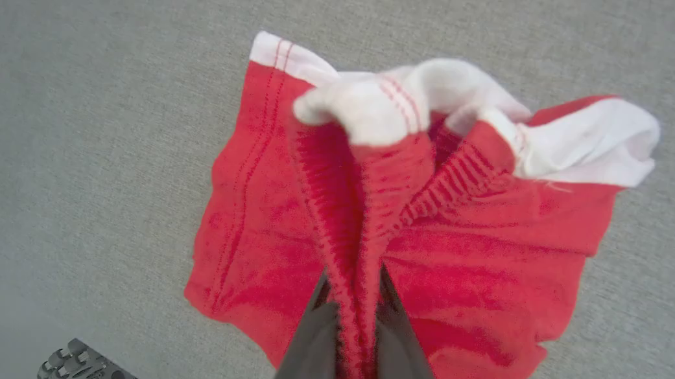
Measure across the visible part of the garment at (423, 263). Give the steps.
Real span ~ 19.6 cm
Edges: (204, 213), (575, 299)
Apparent span = sqrt((575 - 204)**2 + (299 - 213)**2) = 381 px
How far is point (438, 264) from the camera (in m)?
0.150
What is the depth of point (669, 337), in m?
0.141
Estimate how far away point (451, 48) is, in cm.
15.9
